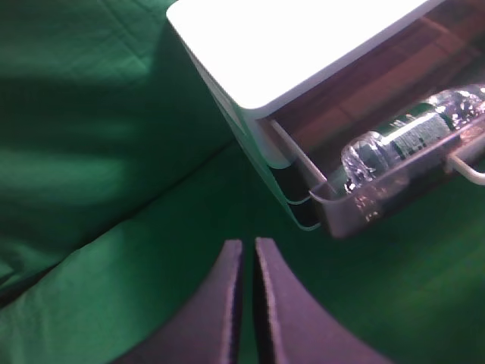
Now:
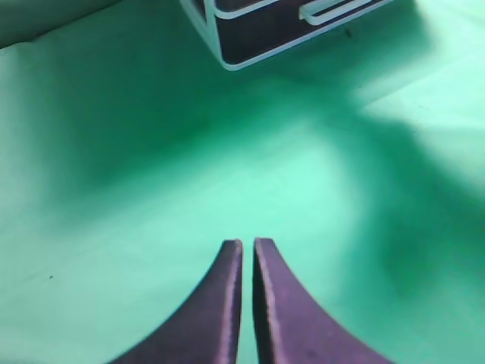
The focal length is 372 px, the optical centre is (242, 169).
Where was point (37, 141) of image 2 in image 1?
[147, 323]
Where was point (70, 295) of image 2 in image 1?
out of view
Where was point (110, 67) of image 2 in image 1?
[198, 238]
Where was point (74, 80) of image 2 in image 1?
[170, 254]
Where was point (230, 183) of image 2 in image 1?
out of view
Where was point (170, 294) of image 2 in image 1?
out of view
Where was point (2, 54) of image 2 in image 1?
[111, 233]
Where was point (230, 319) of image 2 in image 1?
on the gripper
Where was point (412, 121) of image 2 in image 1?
out of view
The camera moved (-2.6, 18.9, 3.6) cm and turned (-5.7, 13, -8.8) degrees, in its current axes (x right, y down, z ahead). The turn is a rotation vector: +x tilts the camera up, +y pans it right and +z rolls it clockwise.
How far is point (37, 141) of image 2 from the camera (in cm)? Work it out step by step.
Same point in image 1: (147, 323)
Lens distortion: small
With the camera's turn undone = (147, 323) rotated by (5.7, -13, 8.8) degrees = (33, 270)
Disparity in y = 270 - 141 = 129 px
Pixels from centre = 270 - 169 = 101 px
Depth = (focal length * move down - pixels from centre * move ahead) / disparity = (372 * 18.9 - 101 * 3.6) / 129 = (7030.8 - 363.6) / 129 = 6667.2 / 129 = 51.7 cm
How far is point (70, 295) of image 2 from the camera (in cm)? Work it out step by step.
Same point in image 1: out of view, so can't triangulate
Depth ≈ 41.9 cm
